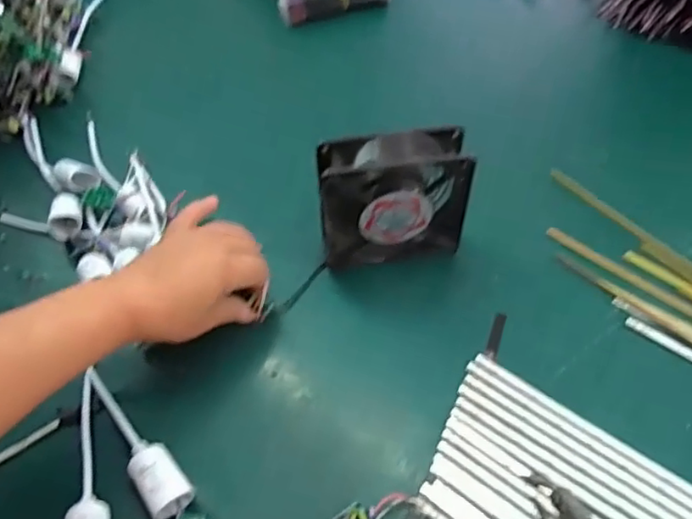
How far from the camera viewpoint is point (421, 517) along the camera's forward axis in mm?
402

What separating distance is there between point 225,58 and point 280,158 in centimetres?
15.0

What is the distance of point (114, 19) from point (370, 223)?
1.764ft

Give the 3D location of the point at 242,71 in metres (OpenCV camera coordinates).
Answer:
(-0.132, -0.239, 0.762)

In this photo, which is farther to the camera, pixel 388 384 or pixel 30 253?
pixel 30 253

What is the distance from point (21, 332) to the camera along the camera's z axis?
0.355 metres

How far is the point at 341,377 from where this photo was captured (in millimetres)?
479

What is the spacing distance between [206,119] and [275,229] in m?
0.155

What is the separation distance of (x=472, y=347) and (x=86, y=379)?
1.025ft

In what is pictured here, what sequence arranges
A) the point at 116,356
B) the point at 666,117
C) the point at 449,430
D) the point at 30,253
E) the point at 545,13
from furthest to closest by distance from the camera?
1. the point at 545,13
2. the point at 666,117
3. the point at 30,253
4. the point at 116,356
5. the point at 449,430

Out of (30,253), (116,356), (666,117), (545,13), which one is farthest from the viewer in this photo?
(545,13)

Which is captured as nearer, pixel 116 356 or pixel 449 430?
pixel 449 430

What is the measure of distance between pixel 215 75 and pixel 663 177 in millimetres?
550

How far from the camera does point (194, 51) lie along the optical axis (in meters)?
0.762

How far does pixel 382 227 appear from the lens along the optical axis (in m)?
0.503

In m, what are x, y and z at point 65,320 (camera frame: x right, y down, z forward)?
(-0.178, 0.039, 0.373)

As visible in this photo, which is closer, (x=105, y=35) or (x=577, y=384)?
(x=577, y=384)

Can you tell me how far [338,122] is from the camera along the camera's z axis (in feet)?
2.567

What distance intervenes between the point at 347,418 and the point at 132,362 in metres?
0.185

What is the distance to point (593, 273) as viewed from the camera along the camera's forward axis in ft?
1.741

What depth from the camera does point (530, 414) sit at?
1.472ft

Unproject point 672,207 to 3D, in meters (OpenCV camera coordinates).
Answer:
(0.374, -0.059, 0.697)

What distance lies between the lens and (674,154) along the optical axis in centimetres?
71.3
